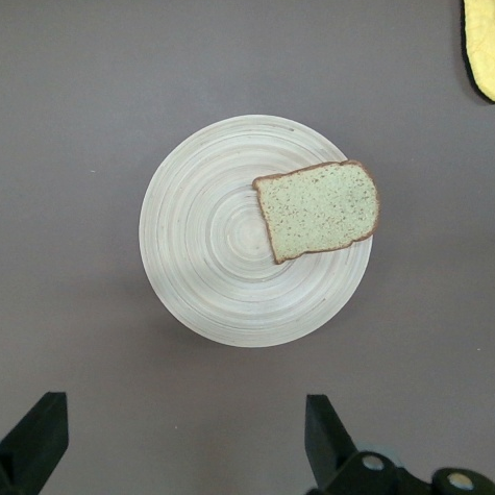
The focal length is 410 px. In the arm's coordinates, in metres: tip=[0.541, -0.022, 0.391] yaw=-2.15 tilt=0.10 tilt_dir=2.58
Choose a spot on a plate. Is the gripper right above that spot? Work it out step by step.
Plate: pixel (214, 273)
Where the gripper would land: (205, 241)
Gap right in the image ≈ 0.011 m
Gap up in the image ≈ -0.043 m
Image right, in the arm's axes = (cos(yaw), sin(yaw)) = (cos(-2.15), sin(-2.15)) = (-0.547, -0.837)
Image up, in the arm's axes = (-sin(yaw), cos(yaw)) = (0.837, -0.547)
Move = gap right × image right + gap up × image up = 0.011 × (-0.547, -0.837) + (-0.043) × (0.837, -0.547) = (-0.042, 0.014) m
Target = tip + move = (0.541, -0.022) + (-0.042, 0.014) = (0.499, -0.008) m
Distance to move = √((-0.042)² + 0.014²) = 0.044 m
Lined up (within 0.02 m)? 0.044 ≥ 0.02, so no
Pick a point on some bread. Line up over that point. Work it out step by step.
Bread: pixel (320, 207)
Where the gripper would land: (205, 241)
Gap right in the image ≈ 0.143 m
Gap up in the image ≈ 0.046 m
Image right, in the arm's axes = (cos(yaw), sin(yaw)) = (cos(-2.15), sin(-2.15)) = (-0.547, -0.837)
Image up, in the arm's axes = (-sin(yaw), cos(yaw)) = (0.837, -0.547)
Move = gap right × image right + gap up × image up = 0.143 × (-0.547, -0.837) + 0.046 × (0.837, -0.547) = (-0.040, -0.145) m
Target = tip + move = (0.541, -0.022) + (-0.040, -0.145) = (0.501, -0.167) m
Distance to move = √((-0.040)² + (-0.145)²) = 0.150 m
Already lined up (within 0.02 m)? 0.150 ≥ 0.02, so no
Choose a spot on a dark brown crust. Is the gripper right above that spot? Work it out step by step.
Dark brown crust: pixel (348, 162)
Where the gripper would land: (205, 241)
Gap right in the image ≈ 0.171 m
Gap up in the image ≈ 0.101 m
Image right, in the arm's axes = (cos(yaw), sin(yaw)) = (cos(-2.15), sin(-2.15)) = (-0.547, -0.837)
Image up, in the arm's axes = (-sin(yaw), cos(yaw)) = (0.837, -0.547)
Move = gap right × image right + gap up × image up = 0.171 × (-0.547, -0.837) + 0.101 × (0.837, -0.547) = (-0.009, -0.198) m
Target = tip + move = (0.541, -0.022) + (-0.009, -0.198) = (0.532, -0.220) m
Distance to move = √((-0.009)² + (-0.198)²) = 0.198 m
Lined up (within 0.02 m)? 0.198 ≥ 0.02, so no
